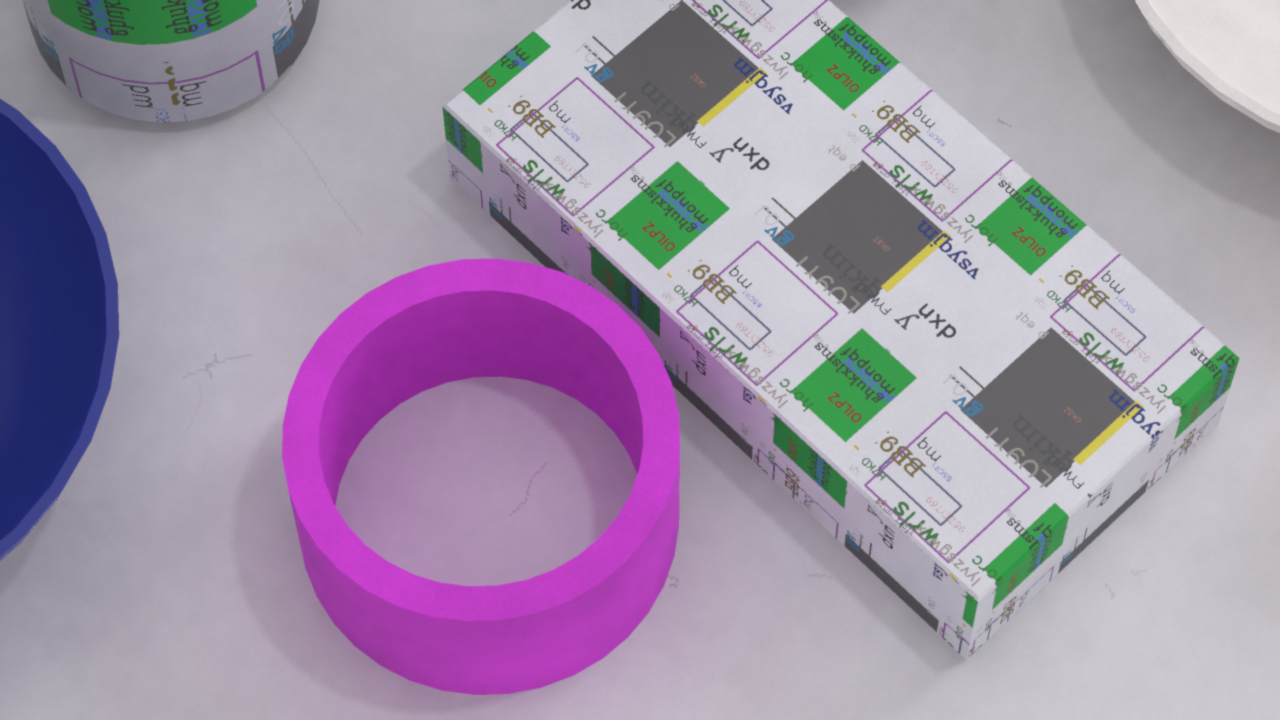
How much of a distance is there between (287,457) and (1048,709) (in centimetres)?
19.1

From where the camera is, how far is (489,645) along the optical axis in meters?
0.878

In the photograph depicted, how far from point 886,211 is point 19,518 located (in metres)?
0.221

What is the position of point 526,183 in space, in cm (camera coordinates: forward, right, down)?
(92.4, -2.8, -4.3)

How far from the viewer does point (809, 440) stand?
893mm

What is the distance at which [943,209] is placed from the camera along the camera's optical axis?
0.920 metres

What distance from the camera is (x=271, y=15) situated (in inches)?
37.30

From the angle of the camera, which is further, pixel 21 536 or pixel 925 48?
pixel 925 48

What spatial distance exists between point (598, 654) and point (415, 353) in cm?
8.6

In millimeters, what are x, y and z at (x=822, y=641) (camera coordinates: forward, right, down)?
(913, 44, 68)

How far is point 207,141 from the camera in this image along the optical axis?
0.973 m

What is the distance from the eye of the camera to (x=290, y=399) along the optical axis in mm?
888

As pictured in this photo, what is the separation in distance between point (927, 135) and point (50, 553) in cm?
23.8

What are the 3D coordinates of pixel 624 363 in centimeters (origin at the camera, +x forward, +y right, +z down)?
(89.2, -0.4, 0.1)

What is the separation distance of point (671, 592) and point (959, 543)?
0.254 feet

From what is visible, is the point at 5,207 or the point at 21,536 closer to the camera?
the point at 21,536

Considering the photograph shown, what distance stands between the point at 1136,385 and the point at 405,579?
0.591 feet

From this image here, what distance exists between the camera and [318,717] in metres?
0.905

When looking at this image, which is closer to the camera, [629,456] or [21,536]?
[21,536]

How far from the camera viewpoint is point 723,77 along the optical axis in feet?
3.071

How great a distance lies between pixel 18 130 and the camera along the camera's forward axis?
3.034 ft
